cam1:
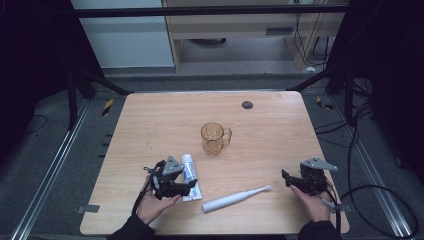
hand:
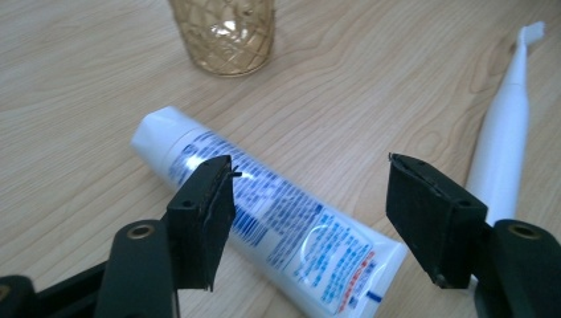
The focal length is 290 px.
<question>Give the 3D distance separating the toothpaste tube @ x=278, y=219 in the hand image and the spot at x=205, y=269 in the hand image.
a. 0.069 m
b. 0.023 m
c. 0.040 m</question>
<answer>a</answer>
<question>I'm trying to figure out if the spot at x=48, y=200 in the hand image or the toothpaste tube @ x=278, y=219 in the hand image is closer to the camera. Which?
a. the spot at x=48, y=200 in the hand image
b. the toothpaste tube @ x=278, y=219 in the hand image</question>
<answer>b</answer>
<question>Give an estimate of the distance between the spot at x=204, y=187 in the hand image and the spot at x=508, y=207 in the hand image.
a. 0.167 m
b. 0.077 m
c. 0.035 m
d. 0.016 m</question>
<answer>a</answer>
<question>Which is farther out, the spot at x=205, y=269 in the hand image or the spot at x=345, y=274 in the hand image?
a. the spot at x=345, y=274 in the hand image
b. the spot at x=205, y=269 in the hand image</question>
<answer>a</answer>
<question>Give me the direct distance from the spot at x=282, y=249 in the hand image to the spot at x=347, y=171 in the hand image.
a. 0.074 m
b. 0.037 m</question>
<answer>a</answer>
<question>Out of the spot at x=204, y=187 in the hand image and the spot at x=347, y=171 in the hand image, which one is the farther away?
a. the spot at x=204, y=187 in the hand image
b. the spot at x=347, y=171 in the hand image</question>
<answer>b</answer>
